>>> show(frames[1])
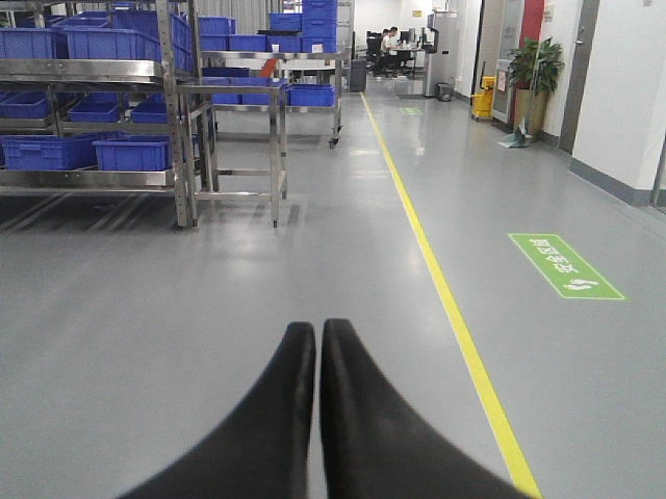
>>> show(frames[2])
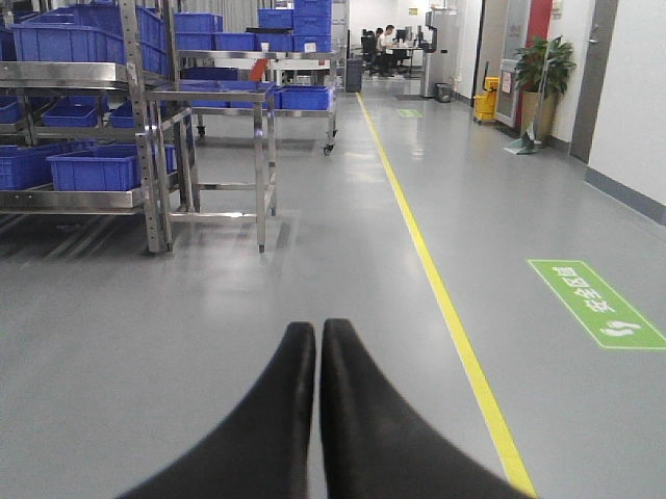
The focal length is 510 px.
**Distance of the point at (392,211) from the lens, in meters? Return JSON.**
{"value_m": 3.18}

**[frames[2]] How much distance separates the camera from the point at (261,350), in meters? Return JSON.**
{"value_m": 1.77}

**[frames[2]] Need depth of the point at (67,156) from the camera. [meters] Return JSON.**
{"value_m": 2.24}

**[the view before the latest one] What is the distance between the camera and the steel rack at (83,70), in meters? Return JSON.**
{"value_m": 2.46}

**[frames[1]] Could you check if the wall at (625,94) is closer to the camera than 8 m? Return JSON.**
{"value": true}

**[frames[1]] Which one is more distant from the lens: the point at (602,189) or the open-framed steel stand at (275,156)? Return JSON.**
{"value": "point at (602,189)"}

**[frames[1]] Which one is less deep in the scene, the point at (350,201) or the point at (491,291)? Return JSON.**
{"value": "point at (491,291)"}

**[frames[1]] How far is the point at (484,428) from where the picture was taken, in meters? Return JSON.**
{"value_m": 1.43}

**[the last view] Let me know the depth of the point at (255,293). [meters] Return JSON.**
{"value_m": 2.16}

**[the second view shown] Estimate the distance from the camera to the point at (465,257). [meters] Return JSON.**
{"value_m": 2.54}

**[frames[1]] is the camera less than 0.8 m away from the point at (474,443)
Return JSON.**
{"value": false}

